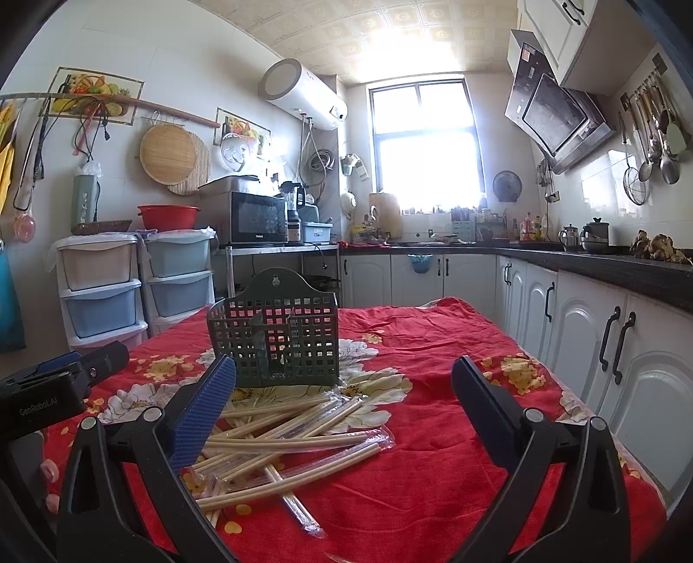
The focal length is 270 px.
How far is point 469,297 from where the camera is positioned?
1.792m

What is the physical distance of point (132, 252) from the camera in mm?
742

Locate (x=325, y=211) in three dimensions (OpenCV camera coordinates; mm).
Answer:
(-170, -686, 2397)

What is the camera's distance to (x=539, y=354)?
707 mm

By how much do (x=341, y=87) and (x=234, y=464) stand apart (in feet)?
10.218

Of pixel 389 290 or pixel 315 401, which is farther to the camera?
pixel 389 290

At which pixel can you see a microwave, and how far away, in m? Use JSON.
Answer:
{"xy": [260, 219], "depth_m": 1.289}

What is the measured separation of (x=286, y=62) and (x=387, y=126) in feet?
4.492

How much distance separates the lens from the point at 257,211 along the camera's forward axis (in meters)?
1.265

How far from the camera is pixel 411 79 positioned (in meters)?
2.226

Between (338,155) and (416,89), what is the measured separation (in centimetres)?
127.6

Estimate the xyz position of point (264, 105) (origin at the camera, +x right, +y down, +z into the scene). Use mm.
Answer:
(-633, -1429, 1700)

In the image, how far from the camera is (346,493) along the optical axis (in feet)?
0.523

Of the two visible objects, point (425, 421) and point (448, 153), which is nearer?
point (425, 421)

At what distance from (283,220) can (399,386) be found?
1284mm

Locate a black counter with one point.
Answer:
(606, 269)

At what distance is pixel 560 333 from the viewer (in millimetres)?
552

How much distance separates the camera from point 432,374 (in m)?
0.324

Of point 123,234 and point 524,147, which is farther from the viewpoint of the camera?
point 524,147
